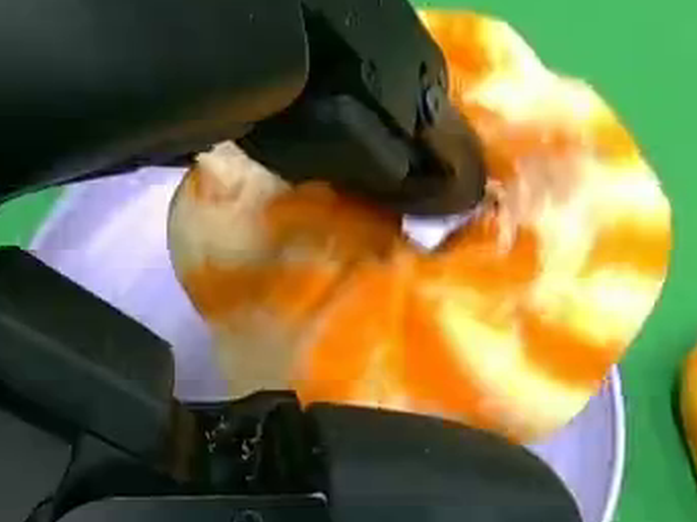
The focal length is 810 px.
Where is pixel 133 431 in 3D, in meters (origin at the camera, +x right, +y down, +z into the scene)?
(-0.025, 0.020, 0.091)

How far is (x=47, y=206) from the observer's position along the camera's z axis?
0.279 m

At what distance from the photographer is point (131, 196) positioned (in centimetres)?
27.7

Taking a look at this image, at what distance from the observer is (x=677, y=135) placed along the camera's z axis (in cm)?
37.7

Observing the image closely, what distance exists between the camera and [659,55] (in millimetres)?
406

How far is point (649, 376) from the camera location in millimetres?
299

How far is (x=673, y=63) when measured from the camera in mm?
405

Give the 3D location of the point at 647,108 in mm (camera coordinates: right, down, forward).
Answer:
(139, -71, 382)

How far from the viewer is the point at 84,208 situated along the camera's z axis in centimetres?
26.0

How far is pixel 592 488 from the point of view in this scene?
0.253m

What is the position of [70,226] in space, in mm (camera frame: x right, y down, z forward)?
(-89, -11, 256)

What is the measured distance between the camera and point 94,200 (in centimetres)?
26.4
